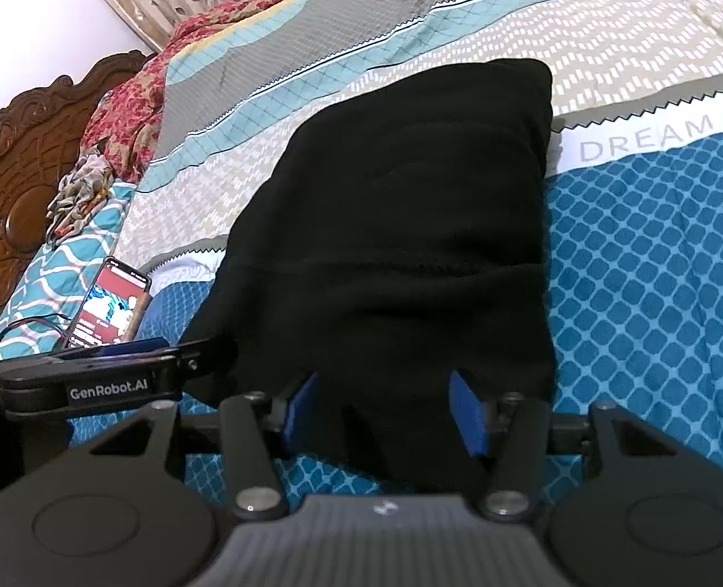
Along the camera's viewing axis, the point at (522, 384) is 6in out.
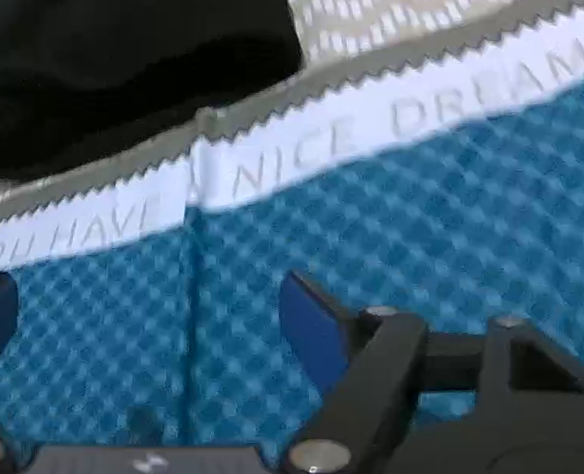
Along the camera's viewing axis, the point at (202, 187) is 10in out.
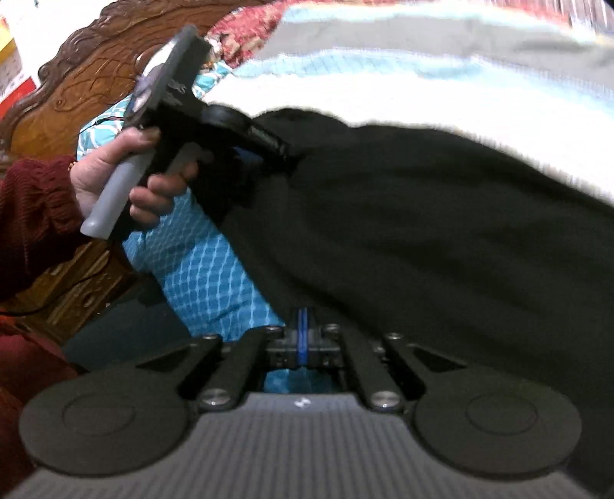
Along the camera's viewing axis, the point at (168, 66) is 6in out.
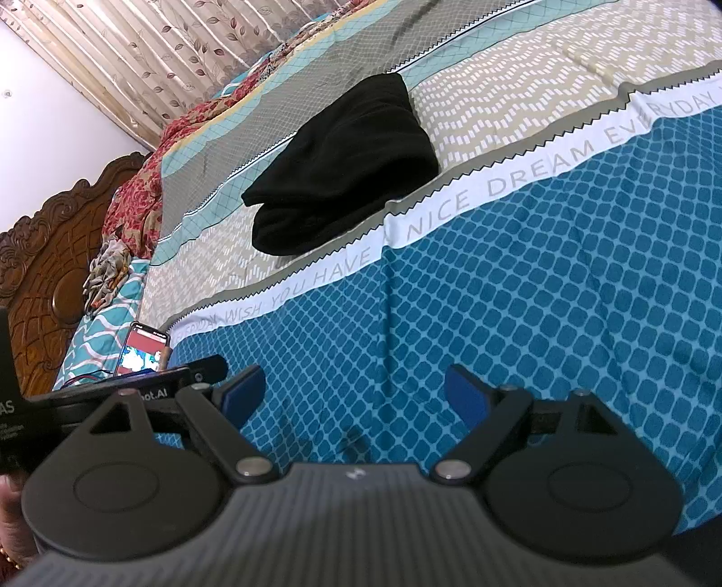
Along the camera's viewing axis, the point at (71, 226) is 38in out.
